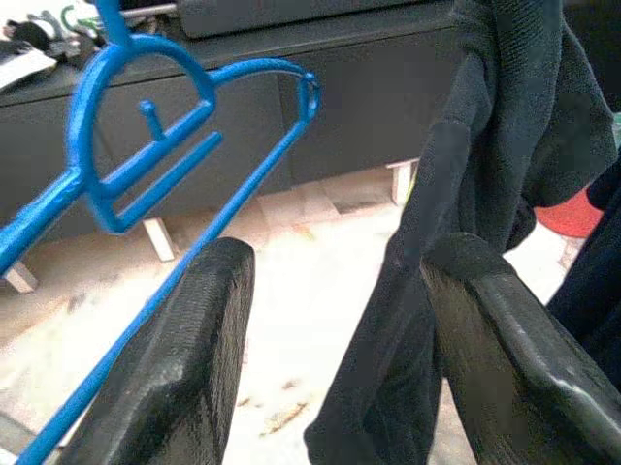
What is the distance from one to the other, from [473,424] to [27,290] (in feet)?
4.224

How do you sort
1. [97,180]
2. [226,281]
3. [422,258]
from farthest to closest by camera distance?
[97,180]
[422,258]
[226,281]

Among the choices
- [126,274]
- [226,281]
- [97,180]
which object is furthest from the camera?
[126,274]

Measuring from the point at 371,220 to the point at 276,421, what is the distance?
24.90 inches

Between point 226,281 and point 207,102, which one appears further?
point 207,102

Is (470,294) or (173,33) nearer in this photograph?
(470,294)

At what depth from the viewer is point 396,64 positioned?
0.842 m

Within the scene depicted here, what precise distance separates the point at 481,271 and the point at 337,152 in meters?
0.887

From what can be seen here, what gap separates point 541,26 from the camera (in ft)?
0.554

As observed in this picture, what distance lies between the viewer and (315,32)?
0.819 metres

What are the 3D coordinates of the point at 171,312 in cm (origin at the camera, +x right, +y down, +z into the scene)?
(-2.4, 1.3, 6.4)

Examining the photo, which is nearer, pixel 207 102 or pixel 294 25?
pixel 207 102

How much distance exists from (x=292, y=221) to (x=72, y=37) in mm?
697

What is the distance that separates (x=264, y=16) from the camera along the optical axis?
2.835 ft

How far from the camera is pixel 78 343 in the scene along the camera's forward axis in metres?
0.921

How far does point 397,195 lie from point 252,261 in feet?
3.758

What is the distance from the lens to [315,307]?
3.119ft

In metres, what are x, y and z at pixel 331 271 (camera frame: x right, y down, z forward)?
(0.043, 0.107, 1.033)

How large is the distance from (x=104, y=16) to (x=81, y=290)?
3.579 feet

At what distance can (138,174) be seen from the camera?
0.166 metres

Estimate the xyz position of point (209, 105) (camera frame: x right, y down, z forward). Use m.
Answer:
(-0.052, -0.062, 0.191)

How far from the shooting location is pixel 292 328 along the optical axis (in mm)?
911

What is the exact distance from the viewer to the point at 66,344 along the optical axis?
3.024ft
